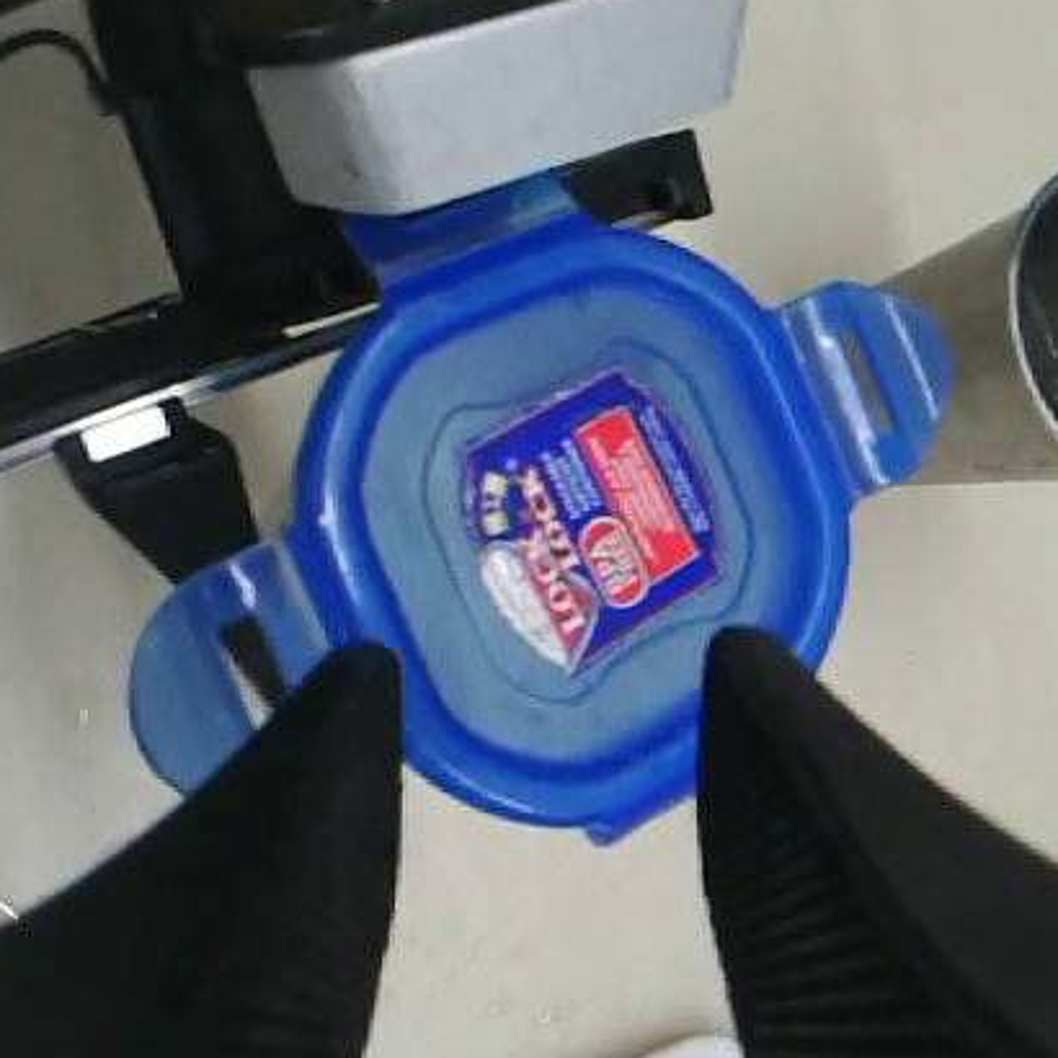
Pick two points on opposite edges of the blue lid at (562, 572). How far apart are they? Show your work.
True size ≈ 10.2 cm
Edges: (485, 806), (671, 245)
Size in pixels = √((671 − 485)² + (806 − 245)²) = 591 px
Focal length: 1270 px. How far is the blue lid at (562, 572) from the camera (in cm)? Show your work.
Distance = focal length × true size / size in pixels = 1270 × 10.2 / 591 = 21.9 cm
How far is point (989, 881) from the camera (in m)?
0.074
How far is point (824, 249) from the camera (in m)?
0.463
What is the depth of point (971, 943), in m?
0.066
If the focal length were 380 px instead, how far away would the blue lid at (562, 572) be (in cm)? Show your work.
Distance = focal length × true size / size in pixels = 380 × 10.2 / 591 = 6.6 cm
